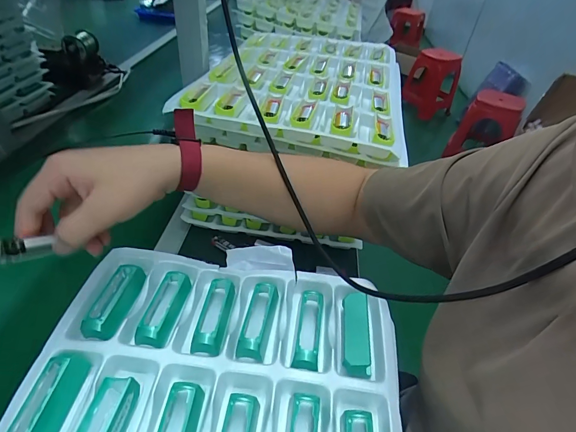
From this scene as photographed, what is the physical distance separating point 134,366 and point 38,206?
160mm

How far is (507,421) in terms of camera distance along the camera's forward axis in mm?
213

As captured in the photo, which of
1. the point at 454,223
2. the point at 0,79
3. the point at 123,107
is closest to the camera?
the point at 454,223

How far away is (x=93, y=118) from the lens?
1161 mm

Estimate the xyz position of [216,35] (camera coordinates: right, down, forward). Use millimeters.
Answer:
(-289, -730, 1408)

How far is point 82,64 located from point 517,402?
1.249 m

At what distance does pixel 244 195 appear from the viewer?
36.6 centimetres

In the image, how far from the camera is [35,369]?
296mm

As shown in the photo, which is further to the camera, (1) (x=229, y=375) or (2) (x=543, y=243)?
(1) (x=229, y=375)

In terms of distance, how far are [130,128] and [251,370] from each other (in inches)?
44.67

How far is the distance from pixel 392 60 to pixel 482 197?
54.2 centimetres

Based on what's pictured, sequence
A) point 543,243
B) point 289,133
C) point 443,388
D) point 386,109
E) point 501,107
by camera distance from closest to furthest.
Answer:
point 543,243, point 443,388, point 289,133, point 386,109, point 501,107

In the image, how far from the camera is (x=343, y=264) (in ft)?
2.004

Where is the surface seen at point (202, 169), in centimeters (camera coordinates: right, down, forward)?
(-8.3, -4.5, 34.1)

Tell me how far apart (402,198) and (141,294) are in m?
0.285

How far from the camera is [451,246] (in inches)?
12.59

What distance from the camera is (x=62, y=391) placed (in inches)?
11.15

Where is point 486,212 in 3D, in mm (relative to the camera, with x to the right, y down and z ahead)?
(159, -3, 280)

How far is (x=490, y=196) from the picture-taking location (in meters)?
0.277

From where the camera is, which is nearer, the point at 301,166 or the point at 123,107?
the point at 301,166

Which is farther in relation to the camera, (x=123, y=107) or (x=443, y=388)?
(x=123, y=107)

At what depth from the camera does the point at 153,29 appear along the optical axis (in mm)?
1923

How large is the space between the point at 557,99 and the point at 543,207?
1.889 m
